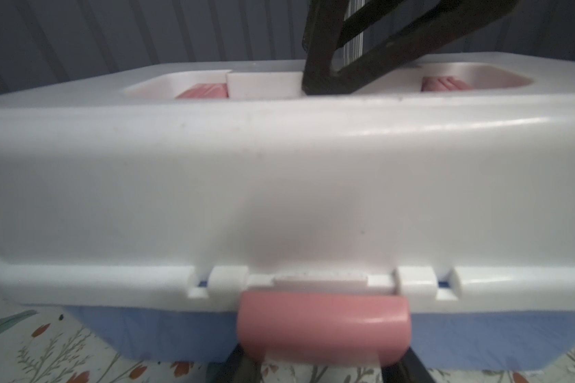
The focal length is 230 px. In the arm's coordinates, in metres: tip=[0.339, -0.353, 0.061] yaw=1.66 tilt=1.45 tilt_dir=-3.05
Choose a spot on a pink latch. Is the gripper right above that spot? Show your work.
Pink latch: pixel (296, 327)
Spot straight below the gripper: (319, 338)
Offset right in the image ~ -0.005 m
Offset up in the image ~ -0.014 m (measured parallel to the ground, though from here the point appears above the landing spot)
Image right, in the arm's axes = (cos(yaw), sin(yaw)) = (cos(1.66), sin(1.66)) = (-0.089, 0.996)
Image up, in the arm's axes = (-sin(yaw), cos(yaw)) = (-0.996, -0.089)
Move = offset right * image right + offset up * image up = -0.005 * (-0.089, 0.996) + (-0.014) * (-0.996, -0.089) = (0.014, -0.004) m
Goal = tip + move = (0.339, -0.353) + (0.014, -0.004) = (0.353, -0.357) m
Distance to move = sqrt(0.014**2 + (-0.004)**2) = 0.015 m
Lined up (within 0.02 m)? 0.015 < 0.02, so yes
